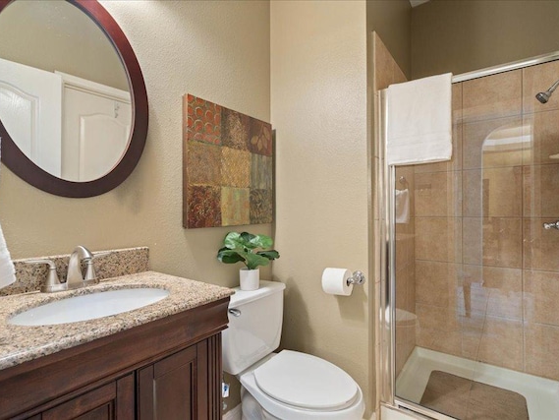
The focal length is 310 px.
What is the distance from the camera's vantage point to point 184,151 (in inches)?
56.8

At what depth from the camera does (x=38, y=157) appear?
1.04m

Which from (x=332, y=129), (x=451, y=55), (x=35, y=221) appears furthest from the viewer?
(x=451, y=55)

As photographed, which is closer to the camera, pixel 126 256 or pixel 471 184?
pixel 126 256

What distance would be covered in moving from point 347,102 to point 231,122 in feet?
2.11

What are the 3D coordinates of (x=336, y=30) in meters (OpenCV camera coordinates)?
(0.32, -1.01, 1.72)

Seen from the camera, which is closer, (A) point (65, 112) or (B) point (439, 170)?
(A) point (65, 112)

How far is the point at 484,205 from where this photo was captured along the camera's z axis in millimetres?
1892

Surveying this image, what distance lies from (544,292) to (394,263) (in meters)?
0.99

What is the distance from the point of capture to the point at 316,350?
70.5 inches

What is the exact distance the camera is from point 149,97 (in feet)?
4.38

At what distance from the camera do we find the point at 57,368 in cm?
64

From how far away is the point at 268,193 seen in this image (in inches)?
75.2

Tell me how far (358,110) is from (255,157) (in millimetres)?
629

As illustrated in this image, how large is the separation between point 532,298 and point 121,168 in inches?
94.3

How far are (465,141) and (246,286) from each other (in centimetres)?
149

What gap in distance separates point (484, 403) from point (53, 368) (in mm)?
2087

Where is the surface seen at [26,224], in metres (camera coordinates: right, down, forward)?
(-0.81, 0.05, 1.01)

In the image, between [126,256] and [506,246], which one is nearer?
[126,256]

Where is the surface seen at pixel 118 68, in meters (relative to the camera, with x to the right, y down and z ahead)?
(-0.63, -0.56, 1.24)

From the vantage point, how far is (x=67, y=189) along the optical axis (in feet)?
3.59

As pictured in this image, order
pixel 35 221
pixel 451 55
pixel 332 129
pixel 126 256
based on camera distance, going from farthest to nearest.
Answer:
pixel 451 55 → pixel 332 129 → pixel 126 256 → pixel 35 221

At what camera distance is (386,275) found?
5.62 feet
